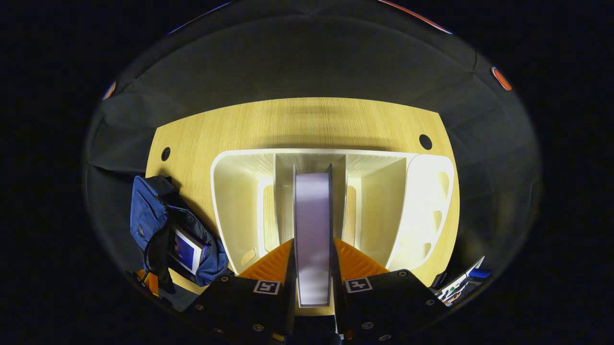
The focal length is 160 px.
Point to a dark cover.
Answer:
(186, 249)

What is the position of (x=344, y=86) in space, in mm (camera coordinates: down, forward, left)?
(-245, 302, -86)

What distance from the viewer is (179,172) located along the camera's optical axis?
345 millimetres

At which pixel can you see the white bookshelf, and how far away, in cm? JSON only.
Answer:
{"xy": [240, 192], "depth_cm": 25.5}

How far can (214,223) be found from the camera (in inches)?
12.92

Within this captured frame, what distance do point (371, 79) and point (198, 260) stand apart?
0.656 m

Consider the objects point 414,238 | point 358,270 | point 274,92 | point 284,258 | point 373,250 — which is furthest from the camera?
point 274,92

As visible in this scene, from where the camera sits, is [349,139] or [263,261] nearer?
[263,261]

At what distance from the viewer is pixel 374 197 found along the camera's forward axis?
26.9 centimetres

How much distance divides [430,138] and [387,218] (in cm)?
38.1

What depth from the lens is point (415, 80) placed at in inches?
8.48

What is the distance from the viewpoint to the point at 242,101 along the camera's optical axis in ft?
1.179

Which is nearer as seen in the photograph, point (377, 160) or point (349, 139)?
point (377, 160)

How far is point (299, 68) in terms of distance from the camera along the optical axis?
223 millimetres

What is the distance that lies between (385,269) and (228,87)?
427 millimetres

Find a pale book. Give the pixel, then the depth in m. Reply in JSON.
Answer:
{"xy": [313, 230], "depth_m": 0.126}

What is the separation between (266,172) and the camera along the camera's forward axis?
0.896ft

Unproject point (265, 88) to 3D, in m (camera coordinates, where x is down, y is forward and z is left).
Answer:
(-0.237, 0.300, 0.104)

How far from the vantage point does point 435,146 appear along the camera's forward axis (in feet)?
1.192

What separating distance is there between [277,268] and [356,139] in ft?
1.158

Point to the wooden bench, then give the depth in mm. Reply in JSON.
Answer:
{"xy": [201, 129], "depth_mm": 364}
